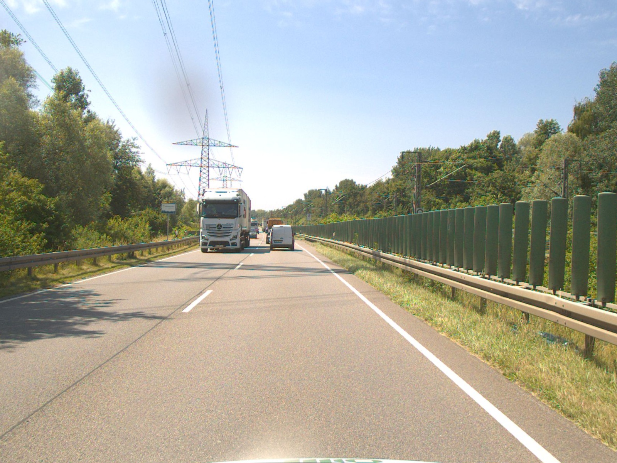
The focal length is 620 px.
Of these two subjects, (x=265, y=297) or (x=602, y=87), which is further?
(x=602, y=87)

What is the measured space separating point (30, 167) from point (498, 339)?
39.6 metres

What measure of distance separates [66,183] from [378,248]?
27769 mm

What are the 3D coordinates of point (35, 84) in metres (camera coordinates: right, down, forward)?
(-20.99, -10.77, 47.54)

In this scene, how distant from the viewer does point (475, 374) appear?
22.1 ft

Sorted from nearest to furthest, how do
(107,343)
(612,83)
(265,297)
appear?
(107,343) → (265,297) → (612,83)

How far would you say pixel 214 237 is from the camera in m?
39.8

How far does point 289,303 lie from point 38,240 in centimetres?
1352

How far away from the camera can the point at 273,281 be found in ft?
59.9

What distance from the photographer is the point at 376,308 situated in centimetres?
1225

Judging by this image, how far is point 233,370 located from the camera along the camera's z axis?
22.3 ft

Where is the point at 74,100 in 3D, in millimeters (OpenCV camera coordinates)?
(-18943, -10051, 50031)

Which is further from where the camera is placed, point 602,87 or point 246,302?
point 602,87

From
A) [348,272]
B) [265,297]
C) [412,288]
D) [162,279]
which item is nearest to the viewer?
[265,297]

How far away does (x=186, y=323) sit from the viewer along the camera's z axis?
994 cm

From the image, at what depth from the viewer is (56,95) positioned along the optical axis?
50.9 metres

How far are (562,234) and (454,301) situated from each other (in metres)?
4.53

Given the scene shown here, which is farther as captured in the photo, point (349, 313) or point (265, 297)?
point (265, 297)

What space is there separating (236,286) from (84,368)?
32.0 feet

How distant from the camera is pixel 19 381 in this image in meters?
6.16

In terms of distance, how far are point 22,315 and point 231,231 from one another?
29.1 metres

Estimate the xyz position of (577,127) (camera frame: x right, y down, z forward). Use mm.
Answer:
(34299, -12630, 79870)

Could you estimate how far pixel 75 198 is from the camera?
41560 millimetres
